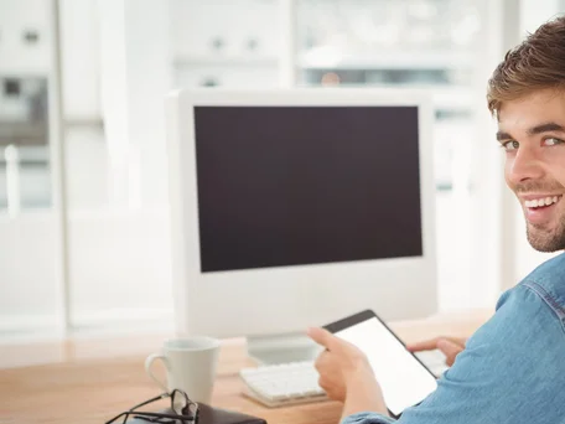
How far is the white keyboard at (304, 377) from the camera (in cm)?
163.8
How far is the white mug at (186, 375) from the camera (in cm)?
152.0
